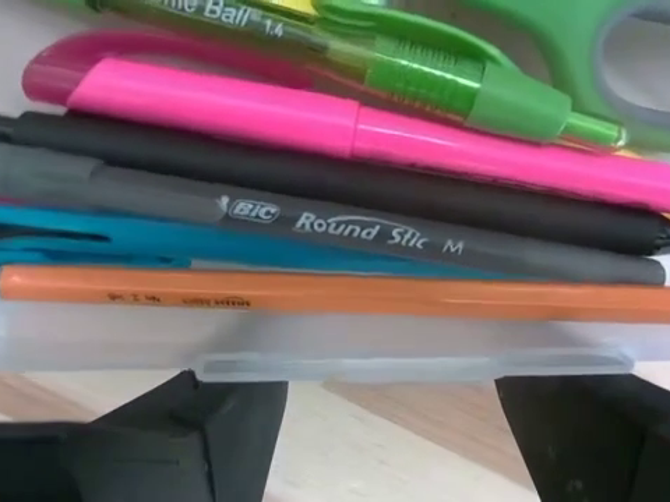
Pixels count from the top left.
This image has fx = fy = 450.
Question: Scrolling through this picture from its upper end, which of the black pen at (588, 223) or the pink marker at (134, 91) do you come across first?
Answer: the pink marker

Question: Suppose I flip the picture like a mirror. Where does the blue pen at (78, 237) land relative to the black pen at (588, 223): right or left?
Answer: right

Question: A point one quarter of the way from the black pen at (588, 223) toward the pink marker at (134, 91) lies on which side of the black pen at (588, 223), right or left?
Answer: left

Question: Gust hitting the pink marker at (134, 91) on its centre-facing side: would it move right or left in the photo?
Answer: left

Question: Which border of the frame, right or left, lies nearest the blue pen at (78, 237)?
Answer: left

